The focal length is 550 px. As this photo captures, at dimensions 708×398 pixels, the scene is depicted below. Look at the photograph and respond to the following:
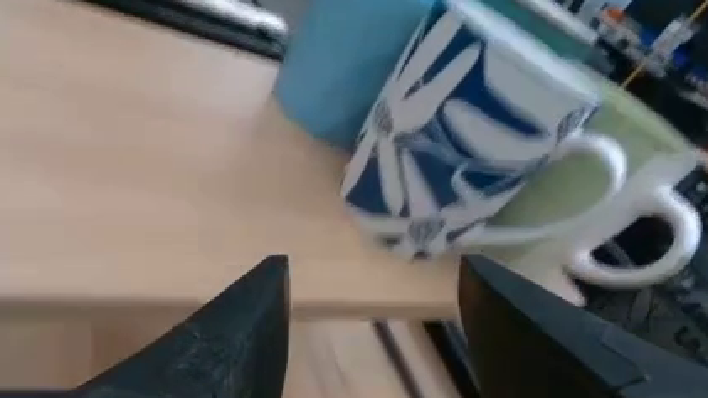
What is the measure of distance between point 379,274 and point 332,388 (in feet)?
0.51

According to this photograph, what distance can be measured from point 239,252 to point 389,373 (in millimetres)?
236

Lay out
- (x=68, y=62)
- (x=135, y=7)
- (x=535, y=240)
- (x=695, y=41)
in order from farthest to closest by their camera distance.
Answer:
(x=695, y=41) > (x=135, y=7) > (x=535, y=240) > (x=68, y=62)

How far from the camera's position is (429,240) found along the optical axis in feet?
0.85

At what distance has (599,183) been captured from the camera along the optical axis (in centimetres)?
23.6

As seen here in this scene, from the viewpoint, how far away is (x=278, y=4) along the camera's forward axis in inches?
120.97

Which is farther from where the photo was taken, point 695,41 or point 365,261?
point 695,41

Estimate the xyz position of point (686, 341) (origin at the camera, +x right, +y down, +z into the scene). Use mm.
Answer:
(1455, 624, 2454)

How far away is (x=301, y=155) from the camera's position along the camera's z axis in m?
0.30

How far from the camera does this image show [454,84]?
0.709 ft

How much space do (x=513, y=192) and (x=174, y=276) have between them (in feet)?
0.49

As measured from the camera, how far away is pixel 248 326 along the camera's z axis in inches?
2.86

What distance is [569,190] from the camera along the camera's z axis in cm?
25.0

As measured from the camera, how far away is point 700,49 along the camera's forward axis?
2.32m

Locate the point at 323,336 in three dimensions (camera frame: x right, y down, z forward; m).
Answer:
(-0.023, 0.102, 0.405)

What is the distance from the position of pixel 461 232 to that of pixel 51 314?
0.568 ft

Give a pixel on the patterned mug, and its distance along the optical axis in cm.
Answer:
[476, 128], 21.9 cm

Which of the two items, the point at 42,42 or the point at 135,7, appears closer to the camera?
the point at 42,42
